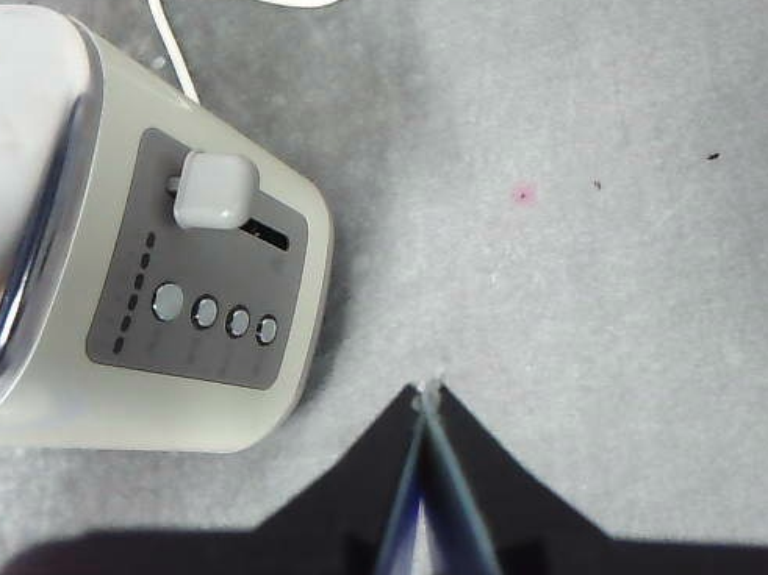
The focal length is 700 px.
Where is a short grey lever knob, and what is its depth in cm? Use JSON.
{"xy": [216, 188], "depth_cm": 23.6}
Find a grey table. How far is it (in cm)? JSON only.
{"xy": [676, 202], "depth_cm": 32.4}
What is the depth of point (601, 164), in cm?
34.1
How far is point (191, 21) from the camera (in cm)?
46.1
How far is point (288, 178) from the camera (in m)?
0.334
